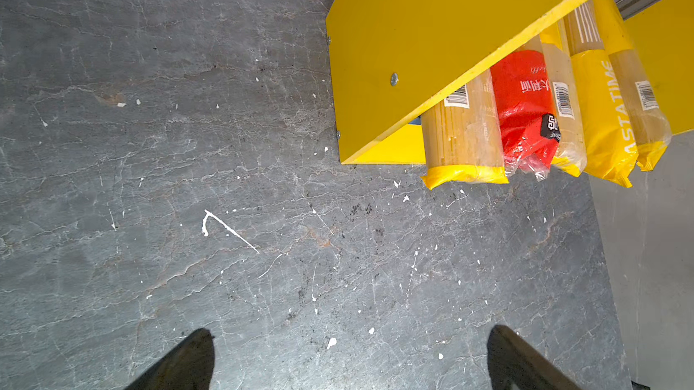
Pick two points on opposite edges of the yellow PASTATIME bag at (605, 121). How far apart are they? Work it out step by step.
Actual span: about 15.4 cm
Edges: (597, 50), (613, 181)
Span in the image = sqrt((613 - 597)^2 + (181 - 50)^2) = 132 px
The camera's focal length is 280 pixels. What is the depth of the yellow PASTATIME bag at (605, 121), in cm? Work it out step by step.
Depth = focal length * actual span / span in the image = 280 * 15.4 / 132 = 32.7 cm
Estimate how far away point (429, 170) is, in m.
0.228
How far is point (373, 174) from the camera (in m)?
0.389
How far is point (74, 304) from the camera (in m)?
0.239
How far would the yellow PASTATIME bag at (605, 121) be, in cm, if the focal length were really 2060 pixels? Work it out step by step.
Depth = focal length * actual span / span in the image = 2060 * 15.4 / 132 = 240.3 cm
